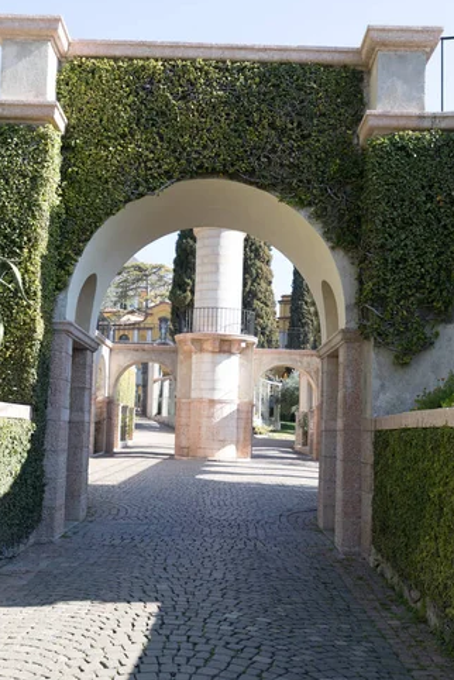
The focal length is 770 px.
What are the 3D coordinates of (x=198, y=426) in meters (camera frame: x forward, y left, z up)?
(27.11, 1.02, -3.05)

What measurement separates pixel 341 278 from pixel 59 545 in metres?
4.90

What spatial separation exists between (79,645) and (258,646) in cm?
126

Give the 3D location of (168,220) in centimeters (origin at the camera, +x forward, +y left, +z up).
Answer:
(1266, 95, 194)

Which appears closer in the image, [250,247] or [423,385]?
[423,385]

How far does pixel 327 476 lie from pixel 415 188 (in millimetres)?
4430

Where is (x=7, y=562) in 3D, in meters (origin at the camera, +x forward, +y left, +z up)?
(8.20, 2.36, -2.39)

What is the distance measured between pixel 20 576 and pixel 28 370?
2.68 metres

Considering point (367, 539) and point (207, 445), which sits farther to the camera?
point (207, 445)

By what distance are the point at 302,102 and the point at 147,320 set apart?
68.3 metres

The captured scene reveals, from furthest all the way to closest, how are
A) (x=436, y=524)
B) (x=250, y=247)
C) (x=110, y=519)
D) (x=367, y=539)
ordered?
1. (x=250, y=247)
2. (x=110, y=519)
3. (x=367, y=539)
4. (x=436, y=524)

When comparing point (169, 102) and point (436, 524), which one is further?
point (169, 102)

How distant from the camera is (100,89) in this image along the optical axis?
10443mm

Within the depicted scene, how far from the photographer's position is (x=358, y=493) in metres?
9.75

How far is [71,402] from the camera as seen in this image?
1161 cm

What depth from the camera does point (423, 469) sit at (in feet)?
21.5

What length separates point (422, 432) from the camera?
681cm

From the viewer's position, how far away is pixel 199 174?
10.6m

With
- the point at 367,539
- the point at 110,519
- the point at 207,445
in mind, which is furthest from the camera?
the point at 207,445

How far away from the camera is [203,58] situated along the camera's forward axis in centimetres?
1055

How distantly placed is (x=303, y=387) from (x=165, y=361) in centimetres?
853

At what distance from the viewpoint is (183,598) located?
674 cm

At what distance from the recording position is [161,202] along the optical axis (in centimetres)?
1143
